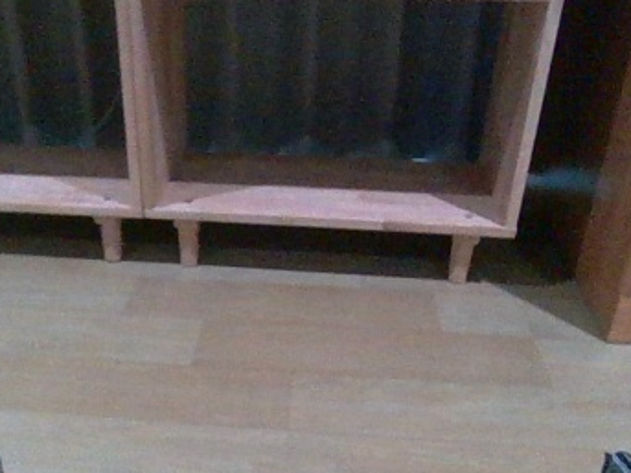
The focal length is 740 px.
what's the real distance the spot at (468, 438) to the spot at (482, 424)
3.7 centimetres
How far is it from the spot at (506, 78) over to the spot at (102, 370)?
76.6 centimetres
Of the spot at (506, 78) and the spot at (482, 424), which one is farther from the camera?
The spot at (506, 78)
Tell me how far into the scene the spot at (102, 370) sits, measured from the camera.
95.9 centimetres
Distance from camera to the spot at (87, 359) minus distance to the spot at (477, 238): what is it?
-26.4 centimetres
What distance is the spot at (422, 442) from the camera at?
88.1 centimetres
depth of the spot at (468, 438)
89.4 centimetres
